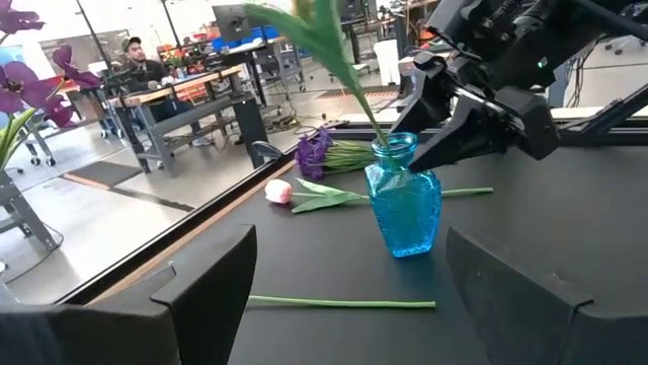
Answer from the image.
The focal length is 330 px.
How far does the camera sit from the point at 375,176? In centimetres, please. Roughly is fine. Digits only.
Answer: 32
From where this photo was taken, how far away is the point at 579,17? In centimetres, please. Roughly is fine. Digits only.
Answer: 25
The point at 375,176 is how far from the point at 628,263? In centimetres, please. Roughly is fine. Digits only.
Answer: 24
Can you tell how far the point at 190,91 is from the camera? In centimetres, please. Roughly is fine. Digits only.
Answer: 363
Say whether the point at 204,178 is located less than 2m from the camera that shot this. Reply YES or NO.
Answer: NO.
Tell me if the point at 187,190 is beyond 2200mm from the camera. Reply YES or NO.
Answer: YES.
